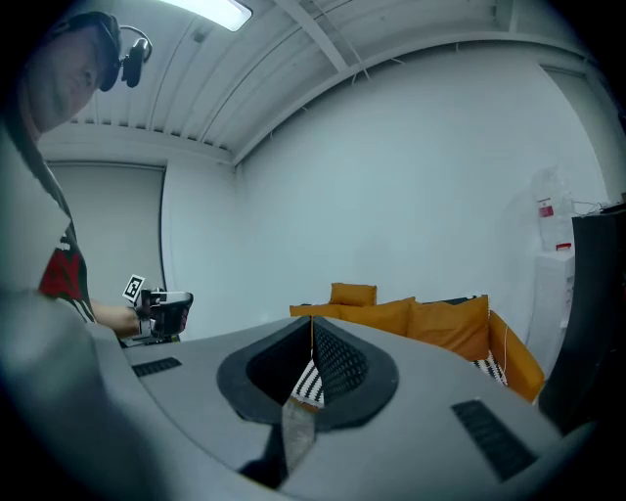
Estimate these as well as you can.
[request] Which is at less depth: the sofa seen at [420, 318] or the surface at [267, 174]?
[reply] sofa seen at [420, 318]
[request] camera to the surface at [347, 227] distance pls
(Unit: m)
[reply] 1.135
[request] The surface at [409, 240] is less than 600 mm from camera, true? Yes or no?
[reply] No.
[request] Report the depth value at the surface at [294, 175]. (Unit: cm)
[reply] 141.5
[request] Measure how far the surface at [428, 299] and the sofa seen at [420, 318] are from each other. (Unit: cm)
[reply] 25.1
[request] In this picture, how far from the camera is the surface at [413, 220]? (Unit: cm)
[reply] 88.3
